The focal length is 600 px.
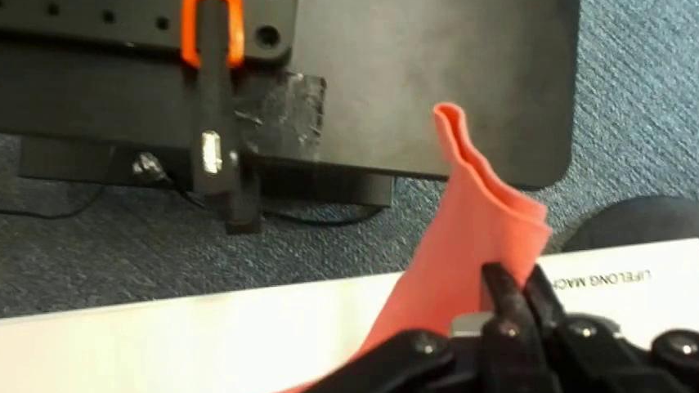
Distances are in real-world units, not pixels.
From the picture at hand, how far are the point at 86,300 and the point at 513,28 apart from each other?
3.403 ft

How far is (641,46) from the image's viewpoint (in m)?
1.314

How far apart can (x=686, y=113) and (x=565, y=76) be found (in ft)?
3.797

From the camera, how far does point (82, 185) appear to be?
116.9cm

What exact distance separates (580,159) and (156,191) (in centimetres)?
87.7

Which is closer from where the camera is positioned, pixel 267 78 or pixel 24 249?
pixel 267 78

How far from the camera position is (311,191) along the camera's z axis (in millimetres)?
1165

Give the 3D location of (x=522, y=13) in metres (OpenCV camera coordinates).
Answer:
(0.101, -0.107, 0.349)

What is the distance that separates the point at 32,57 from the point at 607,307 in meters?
0.349

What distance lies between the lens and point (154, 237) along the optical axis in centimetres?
117.5

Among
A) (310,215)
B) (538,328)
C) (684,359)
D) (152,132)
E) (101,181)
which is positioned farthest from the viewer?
(310,215)

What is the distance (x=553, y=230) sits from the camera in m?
1.255

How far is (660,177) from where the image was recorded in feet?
4.220

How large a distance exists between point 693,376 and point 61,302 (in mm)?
1210

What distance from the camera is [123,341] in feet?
1.124

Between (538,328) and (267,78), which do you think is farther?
(267,78)

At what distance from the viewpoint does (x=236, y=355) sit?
34.4 cm

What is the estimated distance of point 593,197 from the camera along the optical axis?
1.271m

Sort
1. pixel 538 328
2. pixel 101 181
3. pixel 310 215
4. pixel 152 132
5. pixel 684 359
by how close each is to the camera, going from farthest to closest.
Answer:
pixel 310 215 → pixel 101 181 → pixel 152 132 → pixel 538 328 → pixel 684 359

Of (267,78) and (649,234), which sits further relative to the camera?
(649,234)

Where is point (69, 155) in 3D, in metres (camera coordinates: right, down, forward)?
(-0.472, -0.068, 1.063)

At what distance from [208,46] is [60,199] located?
98.0 cm

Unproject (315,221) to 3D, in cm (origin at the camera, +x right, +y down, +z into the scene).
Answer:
(-6.6, 5.2, 121.2)
